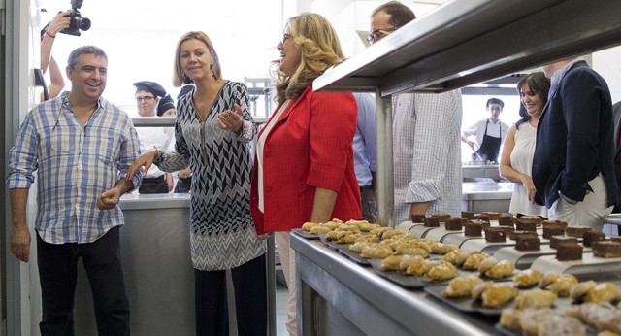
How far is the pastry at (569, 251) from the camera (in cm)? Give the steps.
Edge pixels: (556, 252), (583, 252)
Real size ~ 4.4 cm
Apparent size = 583 - 556 = 27 px
Focal length ~ 570 px
Depth = focal length * real size / apparent size = 570 * 4.4 / 27 = 92.9 cm
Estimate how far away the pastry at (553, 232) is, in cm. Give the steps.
Edge pixels: (542, 232), (564, 231)
Real size ~ 4.3 cm
Apparent size = sqrt((564 - 542)**2 + (232 - 231)**2) = 22 px
Depth = focal length * real size / apparent size = 570 * 4.3 / 22 = 111.4 cm
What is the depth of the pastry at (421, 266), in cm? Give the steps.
Edge pixels: (404, 272), (437, 263)
Real size ~ 5.8 cm
Apparent size = sqrt((437 - 404)**2 + (272 - 263)**2) = 34 px
Depth = focal length * real size / apparent size = 570 * 5.8 / 34 = 97.2 cm
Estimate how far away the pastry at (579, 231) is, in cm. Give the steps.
Edge pixels: (565, 230), (591, 230)
Real size ~ 5.1 cm
Apparent size = 591 - 565 = 26 px
Depth = focal length * real size / apparent size = 570 * 5.1 / 26 = 111.8 cm
